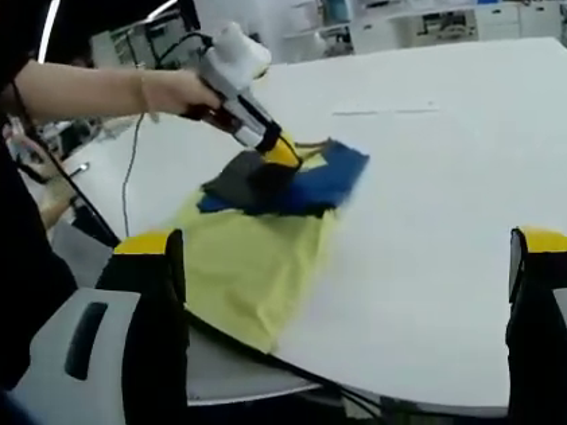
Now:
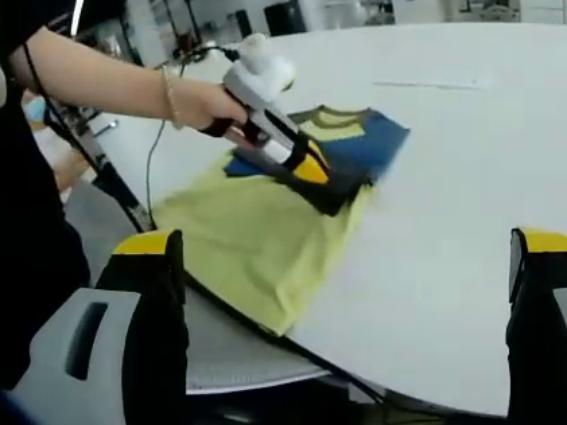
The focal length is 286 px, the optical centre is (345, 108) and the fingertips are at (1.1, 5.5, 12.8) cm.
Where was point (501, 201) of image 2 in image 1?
[466, 211]
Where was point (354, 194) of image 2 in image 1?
[321, 218]
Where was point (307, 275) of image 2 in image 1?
[285, 296]
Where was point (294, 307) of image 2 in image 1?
[275, 326]
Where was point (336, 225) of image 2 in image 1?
[306, 249]
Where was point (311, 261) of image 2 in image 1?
[287, 284]
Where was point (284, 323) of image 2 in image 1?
[268, 341]
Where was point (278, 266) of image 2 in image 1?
[256, 290]
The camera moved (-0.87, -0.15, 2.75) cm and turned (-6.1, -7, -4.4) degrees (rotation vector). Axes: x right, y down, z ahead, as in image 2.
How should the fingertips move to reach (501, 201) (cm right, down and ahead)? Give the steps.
In image 1: (466, 211)
Lens distortion: too large to triangulate
Depth: about 30.9 cm
Right of the camera: about 19.7 cm
Down from the camera: about 11.8 cm
From the fingertips = (right, down, depth) - fingertips = (19.7, 11.8, 30.9) - (1.1, 5.5, 12.8) = (18.6, 6.3, 18.1) cm
Between the fingers? no
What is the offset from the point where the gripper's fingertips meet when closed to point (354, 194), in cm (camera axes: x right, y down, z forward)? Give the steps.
In image 1: (321, 218)
Lens distortion: too large to triangulate
Depth: about 37.8 cm
Right of the camera: about 1.2 cm
Down from the camera: about 11.8 cm
From the fingertips = (right, down, depth) - fingertips = (1.2, 11.8, 37.8) - (1.1, 5.5, 12.8) = (0.1, 6.3, 25.0) cm
Between the fingers? no
